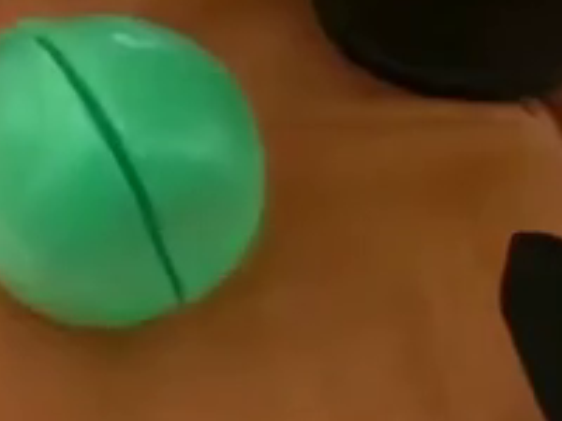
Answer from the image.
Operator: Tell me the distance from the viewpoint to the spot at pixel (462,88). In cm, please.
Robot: Approx. 19 cm.
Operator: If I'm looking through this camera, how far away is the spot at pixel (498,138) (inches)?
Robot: Approx. 7 in.
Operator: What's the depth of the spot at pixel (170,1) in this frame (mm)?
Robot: Approx. 190 mm.
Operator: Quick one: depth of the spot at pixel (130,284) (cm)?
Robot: Approx. 14 cm.
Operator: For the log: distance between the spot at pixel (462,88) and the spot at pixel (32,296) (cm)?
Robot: Approx. 10 cm.
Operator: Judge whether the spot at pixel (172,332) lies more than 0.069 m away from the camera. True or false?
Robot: True.
